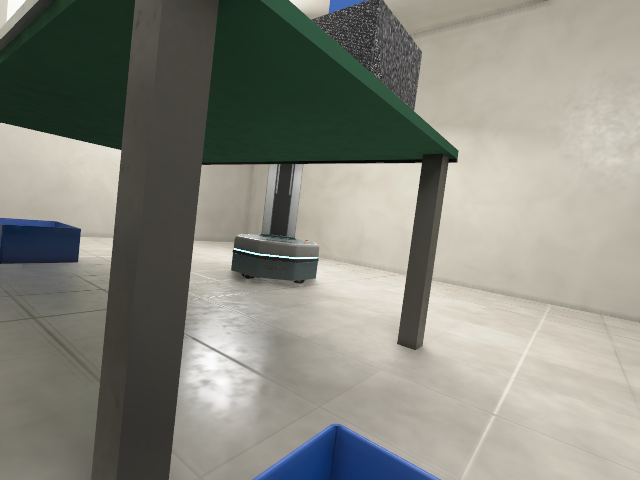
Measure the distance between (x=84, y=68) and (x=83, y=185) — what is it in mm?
2856

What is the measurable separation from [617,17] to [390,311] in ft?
8.896

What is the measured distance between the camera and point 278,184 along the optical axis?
233.2 centimetres

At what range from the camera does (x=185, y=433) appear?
1.992 feet

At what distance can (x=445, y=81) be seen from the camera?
122.98 inches

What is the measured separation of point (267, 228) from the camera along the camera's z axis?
7.690 ft

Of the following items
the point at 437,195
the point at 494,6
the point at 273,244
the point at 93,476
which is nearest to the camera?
the point at 93,476

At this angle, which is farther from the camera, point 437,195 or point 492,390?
point 437,195

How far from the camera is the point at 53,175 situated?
2.931m

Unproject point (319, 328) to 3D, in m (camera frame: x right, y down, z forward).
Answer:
(-0.002, 0.341, 1.304)

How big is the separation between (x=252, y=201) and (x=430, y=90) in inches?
102.81

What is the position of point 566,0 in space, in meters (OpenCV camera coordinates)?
(1.888, -1.834, 2.590)

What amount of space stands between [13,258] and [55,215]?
1479 millimetres

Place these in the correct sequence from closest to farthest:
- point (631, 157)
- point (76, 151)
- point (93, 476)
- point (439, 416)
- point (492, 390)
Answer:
point (93, 476) < point (439, 416) < point (492, 390) < point (631, 157) < point (76, 151)

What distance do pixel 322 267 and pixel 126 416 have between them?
2701 mm

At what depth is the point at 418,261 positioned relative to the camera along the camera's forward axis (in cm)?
119.6

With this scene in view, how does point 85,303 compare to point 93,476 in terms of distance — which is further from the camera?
point 85,303

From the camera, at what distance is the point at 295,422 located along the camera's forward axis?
681mm

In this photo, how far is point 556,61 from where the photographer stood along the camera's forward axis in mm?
2615

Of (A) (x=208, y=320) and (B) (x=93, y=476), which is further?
(A) (x=208, y=320)

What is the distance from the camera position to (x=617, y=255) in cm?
236.4

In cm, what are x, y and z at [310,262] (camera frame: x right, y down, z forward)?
(-6.1, 14.4, 216.3)

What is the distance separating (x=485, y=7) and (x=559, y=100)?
1.014 meters
